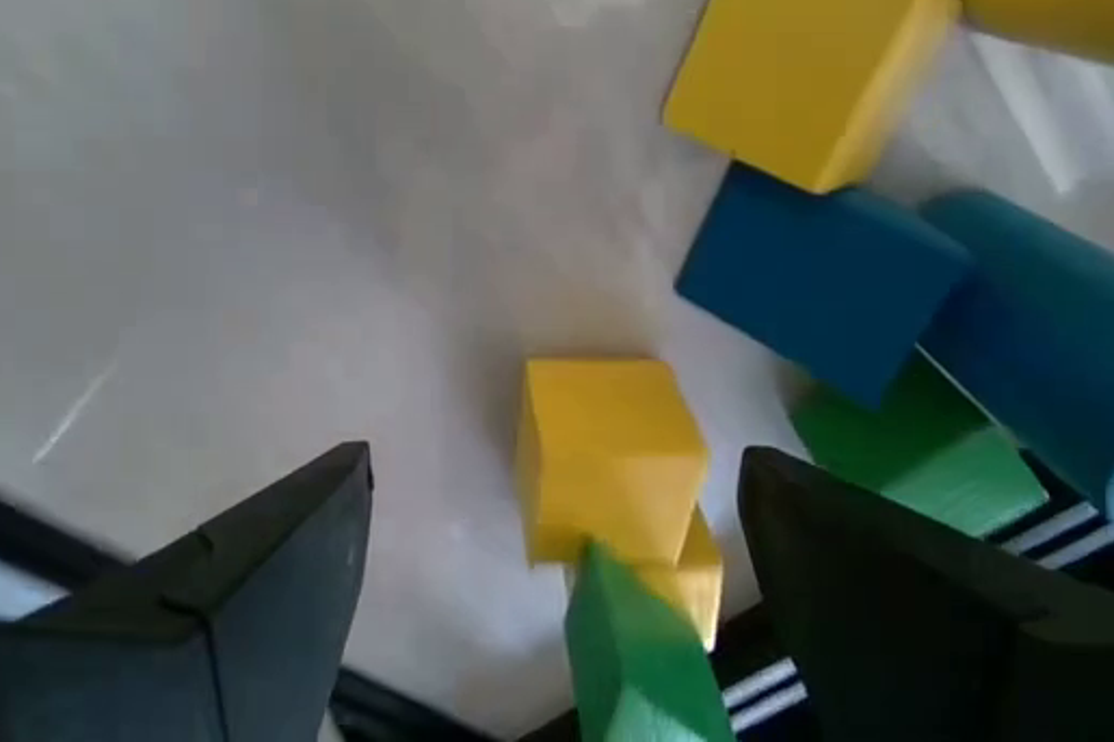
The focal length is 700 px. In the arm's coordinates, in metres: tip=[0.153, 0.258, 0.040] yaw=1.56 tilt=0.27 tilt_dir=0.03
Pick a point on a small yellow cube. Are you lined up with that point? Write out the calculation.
Small yellow cube: at (613, 451)
Where the gripper would land: (545, 309)
Gap right in the picture ≈ 0.010 m
Gap up in the picture ≈ -0.007 m
Picture right, in the arm's axes = (cos(yaw), sin(yaw)) = (cos(1.56), sin(1.56)) = (0.011, 1.000)
Picture up, in the arm's axes = (-sin(yaw), cos(yaw)) = (-1.000, 0.011)
Move = gap right * picture right + gap up * picture up = 0.010 * (0.011, 1.000) + (-0.007) * (-1.000, 0.011) = (0.007, 0.010) m
Goal = tip + move = (0.153, 0.258) + (0.007, 0.010) = (0.160, 0.268) m
Distance to move = sqrt(0.007^2 + 0.010^2) = 0.012 m
Lined up (within 0.02 m)? 0.012 < 0.02, so yes
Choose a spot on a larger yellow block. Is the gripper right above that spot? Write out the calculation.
Larger yellow block: at (807, 68)
Where the gripper would land: (545, 309)
Gap right in the picture ≈ 0.038 m
Gap up in the picture ≈ 0.050 m
Picture right, in the arm's axes = (cos(yaw), sin(yaw)) = (cos(1.56), sin(1.56)) = (0.011, 1.000)
Picture up, in the arm's axes = (-sin(yaw), cos(yaw)) = (-1.000, 0.011)
Move = gap right * picture right + gap up * picture up = 0.038 * (0.011, 1.000) + 0.050 * (-1.000, 0.011) = (-0.050, 0.039) m
Goal = tip + move = (0.153, 0.258) + (-0.050, 0.039) = (0.103, 0.297) m
Distance to move = sqrt((-0.050)^2 + 0.039^2) = 0.063 m
Lined up (within 0.02 m)? 0.063 >= 0.02, so no
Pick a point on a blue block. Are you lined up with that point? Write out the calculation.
Blue block: at (820, 280)
Where the gripper would land: (545, 309)
Gap right in the picture ≈ 0.047 m
Gap up in the picture ≈ 0.018 m
Picture right, in the arm's axes = (cos(yaw), sin(yaw)) = (cos(1.56), sin(1.56)) = (0.011, 1.000)
Picture up, in the arm's axes = (-sin(yaw), cos(yaw)) = (-1.000, 0.011)
Move = gap right * picture right + gap up * picture up = 0.047 * (0.011, 1.000) + 0.018 * (-1.000, 0.011) = (-0.017, 0.047) m
Goal = tip + move = (0.153, 0.258) + (-0.017, 0.047) = (0.136, 0.305) m
Distance to move = sqrt((-0.017)^2 + 0.047^2) = 0.050 m
Lined up (within 0.02 m)? 0.050 >= 0.02, so no
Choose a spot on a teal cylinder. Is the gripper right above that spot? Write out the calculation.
Teal cylinder: at (1084, 364)
Where the gripper would land: (545, 309)
Gap right in the picture ≈ 0.076 m
Gap up in the picture ≈ 0.018 m (measured parallel to the ground, though from here the point appears below the landing spot)
Picture right, in the arm's axes = (cos(yaw), sin(yaw)) = (cos(1.56), sin(1.56)) = (0.011, 1.000)
Picture up, in the arm's axes = (-sin(yaw), cos(yaw)) = (-1.000, 0.011)
Move = gap right * picture right + gap up * picture up = 0.076 * (0.011, 1.000) + 0.018 * (-1.000, 0.011) = (-0.017, 0.076) m
Goal = tip + move = (0.153, 0.258) + (-0.017, 0.076) = (0.136, 0.334) m
Distance to move = sqrt((-0.017)^2 + 0.076^2) = 0.078 m
Lined up (within 0.02 m)? 0.078 >= 0.02, so no
